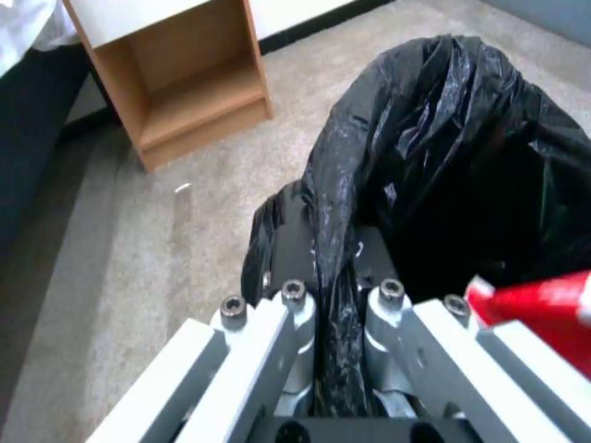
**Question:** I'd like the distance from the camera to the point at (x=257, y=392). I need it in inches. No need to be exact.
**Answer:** 3in or so.

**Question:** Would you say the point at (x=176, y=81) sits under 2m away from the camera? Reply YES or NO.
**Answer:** YES.

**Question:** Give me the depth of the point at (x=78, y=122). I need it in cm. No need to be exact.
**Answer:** Roughly 114cm.

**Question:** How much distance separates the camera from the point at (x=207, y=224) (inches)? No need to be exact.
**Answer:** Estimated at 28in.

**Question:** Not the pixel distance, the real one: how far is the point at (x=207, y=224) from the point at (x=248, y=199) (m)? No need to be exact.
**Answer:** Best guess: 0.11m.

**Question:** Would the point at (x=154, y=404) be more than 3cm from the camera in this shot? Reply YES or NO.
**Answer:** YES.

